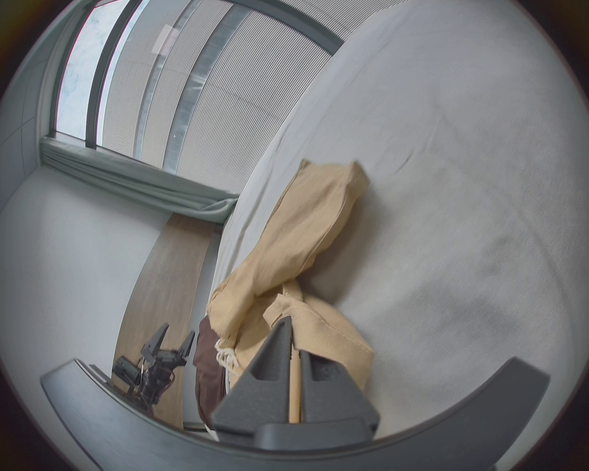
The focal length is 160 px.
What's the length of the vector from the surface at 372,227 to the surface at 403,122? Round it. 5 in
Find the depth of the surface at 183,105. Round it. 30 in
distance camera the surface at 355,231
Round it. 6 in
